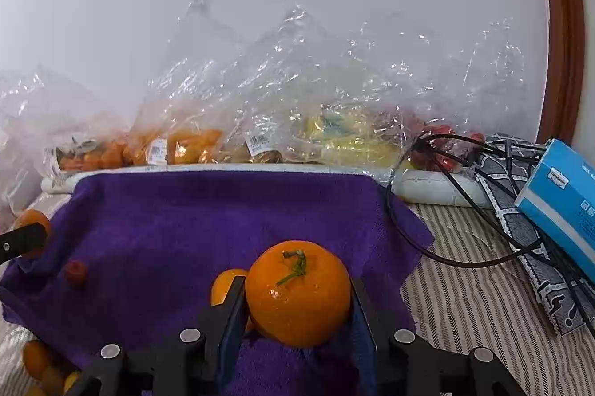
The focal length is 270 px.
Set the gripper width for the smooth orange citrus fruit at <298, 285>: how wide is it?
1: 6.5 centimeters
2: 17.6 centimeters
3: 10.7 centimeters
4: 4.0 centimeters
4
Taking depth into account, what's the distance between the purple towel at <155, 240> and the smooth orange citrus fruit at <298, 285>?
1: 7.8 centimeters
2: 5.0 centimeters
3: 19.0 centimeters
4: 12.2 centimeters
3
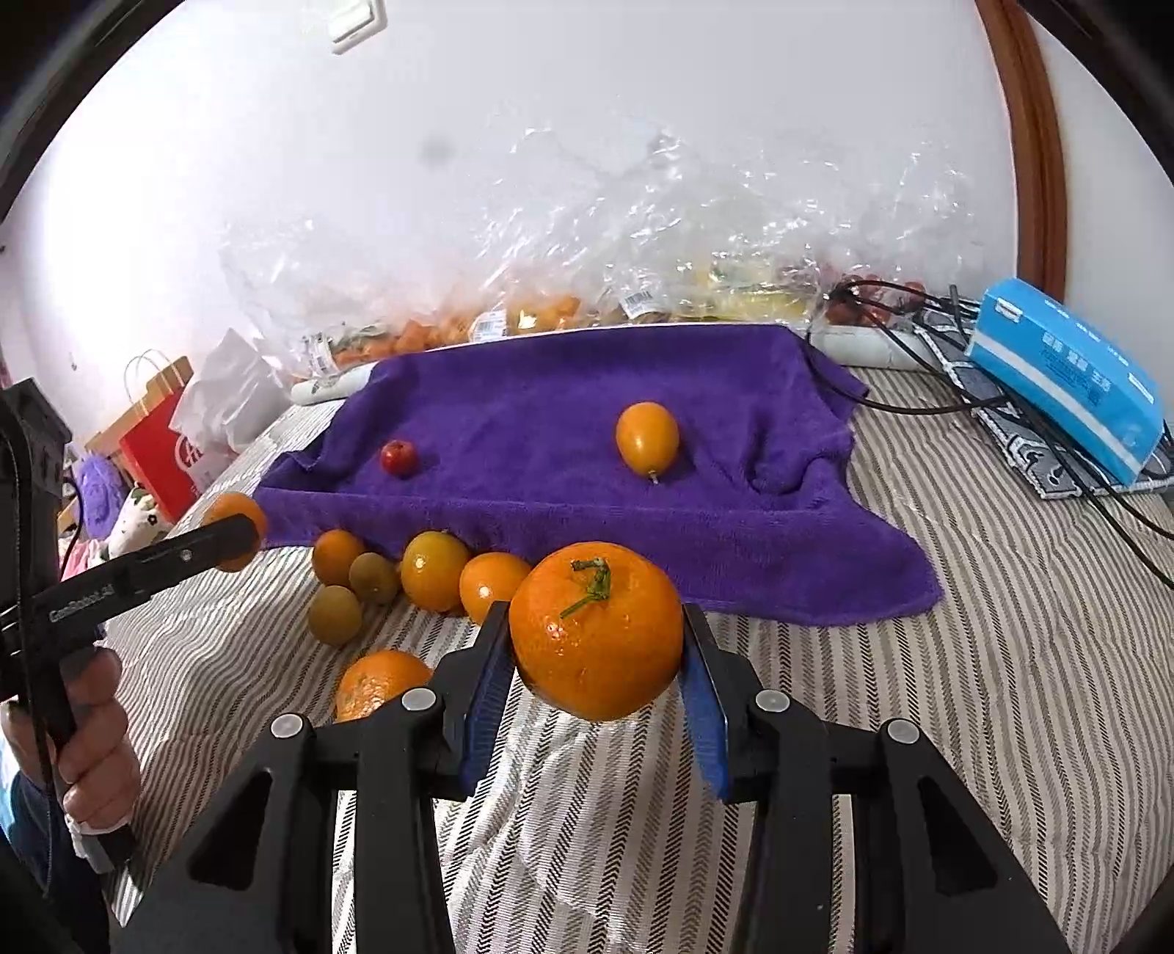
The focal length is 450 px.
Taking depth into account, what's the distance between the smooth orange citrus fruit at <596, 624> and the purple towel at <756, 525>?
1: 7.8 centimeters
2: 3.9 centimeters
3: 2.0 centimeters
1
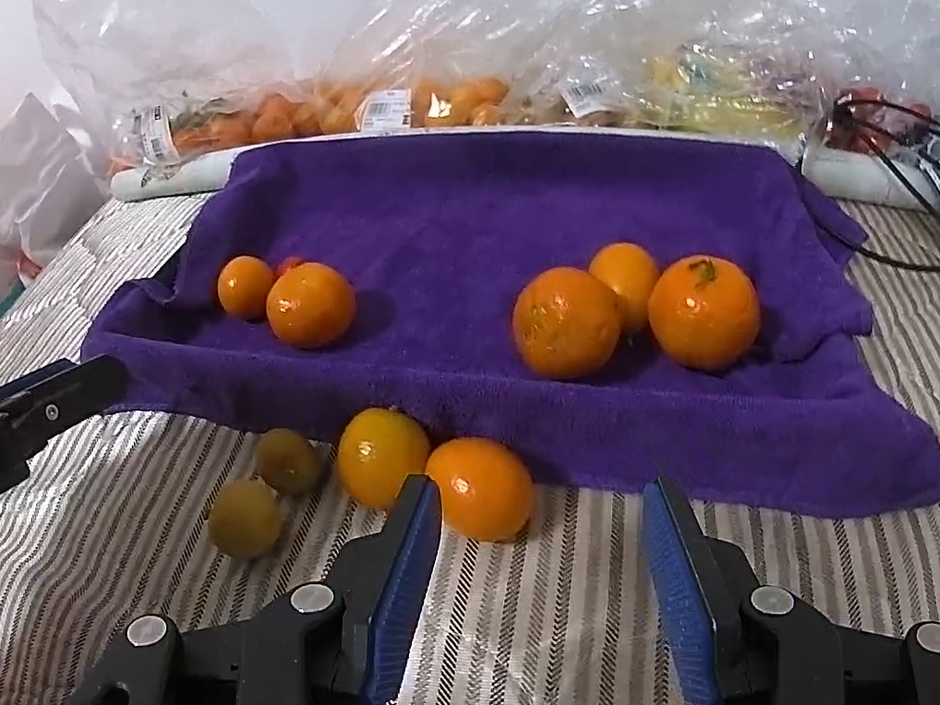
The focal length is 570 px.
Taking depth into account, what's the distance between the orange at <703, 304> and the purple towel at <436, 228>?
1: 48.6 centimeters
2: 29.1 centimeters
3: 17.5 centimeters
3
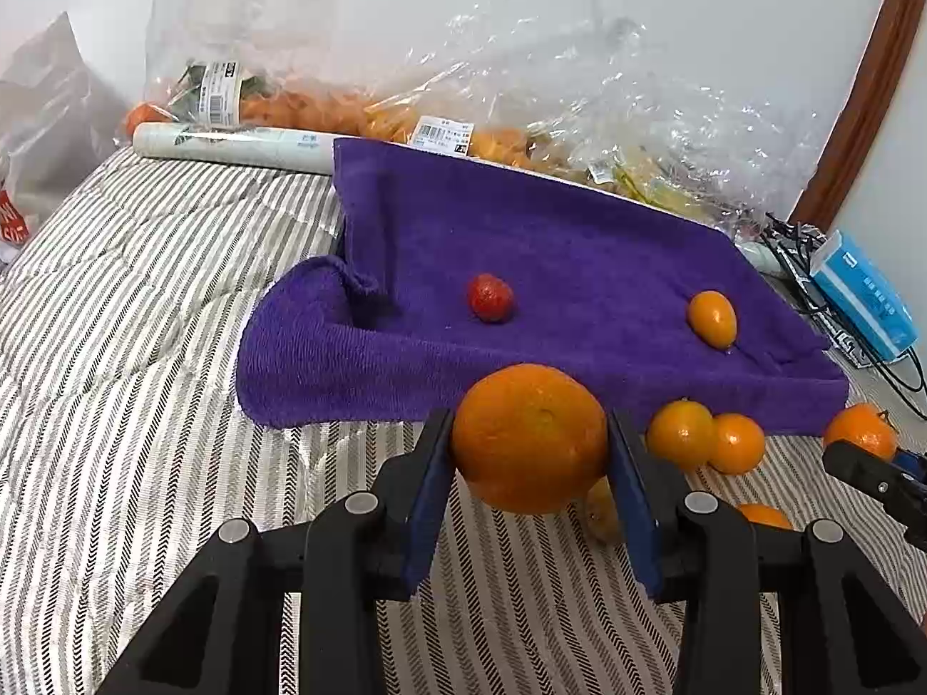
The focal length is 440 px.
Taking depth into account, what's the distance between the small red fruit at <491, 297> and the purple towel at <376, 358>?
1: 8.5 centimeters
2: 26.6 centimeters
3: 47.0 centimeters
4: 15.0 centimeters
1
